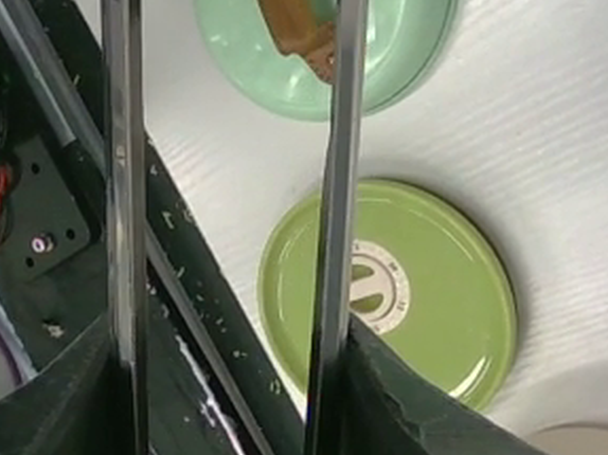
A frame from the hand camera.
I want to know how far pixel column 206, row 100 is from the camera.
0.381 meters
How far off is pixel column 460, row 280 from pixel column 443, row 106?
0.069 meters
Pixel column 287, row 299 is how far from the camera?
0.374 meters
how far away is pixel column 428, row 20 from the camera in this shot
0.308 meters
Which is nearer to the camera, would you say: pixel column 388, row 377 or pixel column 460, row 280?
Pixel column 388, row 377
